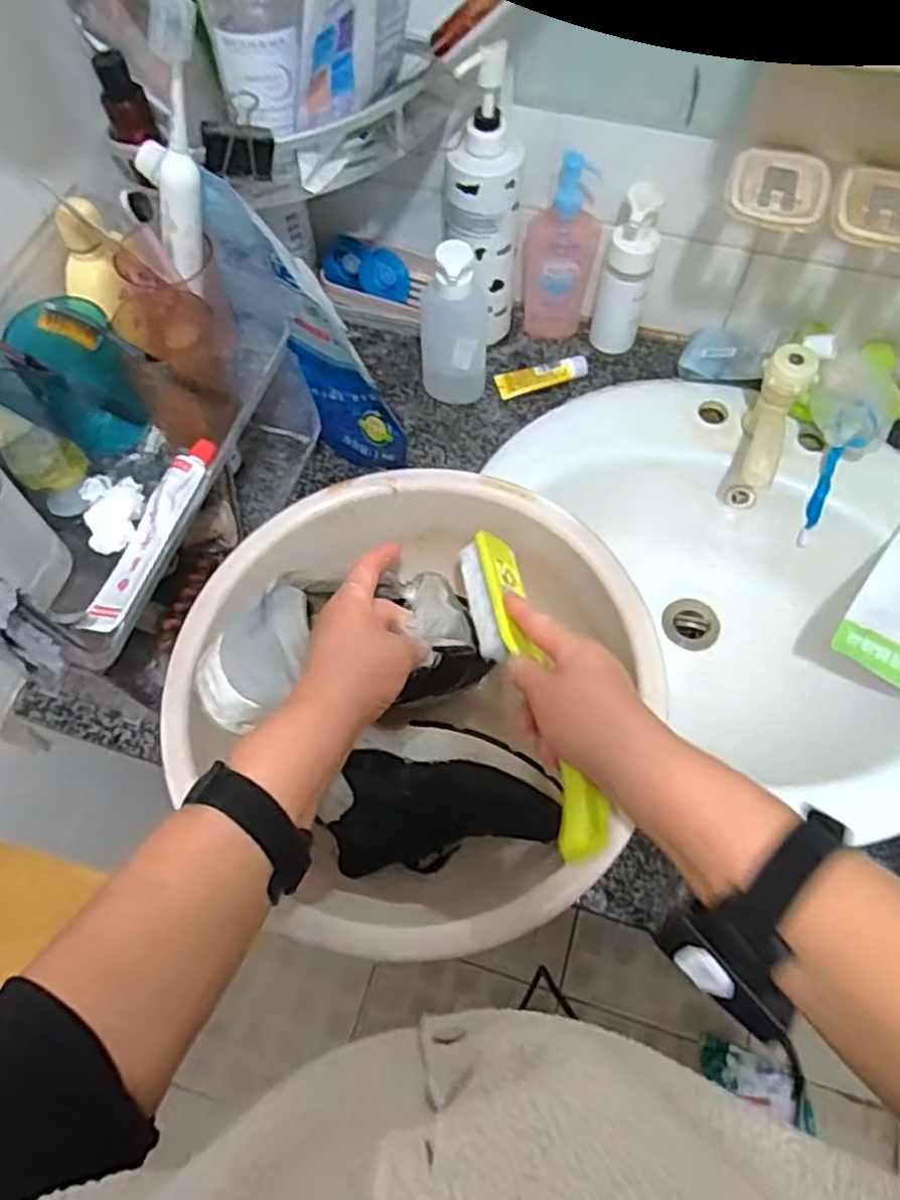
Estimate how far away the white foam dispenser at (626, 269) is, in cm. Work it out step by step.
Endpoints: (649, 182), (606, 354)
Real size ≈ 17.1 cm
Size in pixels = √((649 - 606)² + (354 - 182)²) = 177 px
Focal length ≈ 740 px
Distance = focal length · real size / size in pixels = 740 · 17.1 / 177 = 71.5 cm
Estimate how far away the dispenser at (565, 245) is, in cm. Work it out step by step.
Endpoints: (581, 153), (535, 339)
Real size ≈ 18.7 cm
Size in pixels = √((581 - 535)² + (339 - 153)²) = 192 px
Distance = focal length · real size / size in pixels = 740 · 18.7 / 192 = 72.1 cm
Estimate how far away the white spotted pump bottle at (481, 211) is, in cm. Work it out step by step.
Endpoints: (506, 41), (487, 342)
Real size ≈ 27.6 cm
Size in pixels = √((506 - 487)² + (342 - 41)²) = 302 px
Distance = focal length · real size / size in pixels = 740 · 27.6 / 302 = 67.6 cm
